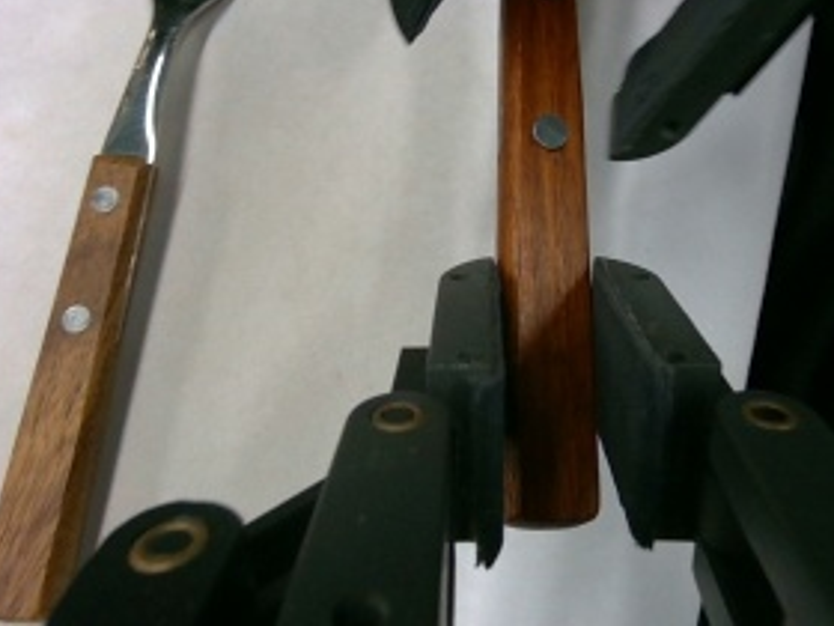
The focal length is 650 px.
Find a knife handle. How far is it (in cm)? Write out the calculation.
Location: (540, 207)
Endpoints: (497, 229), (584, 226)
Span in pixels = √((584 - 497)² + (229 - 226)²) = 87 px
True span ≈ 1.2 cm
Depth = focal length × true span / span in pixels = 650 × 1.2 / 87 = 9.0 cm
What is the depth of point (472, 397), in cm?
6.8
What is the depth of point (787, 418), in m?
0.065
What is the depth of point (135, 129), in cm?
15.0
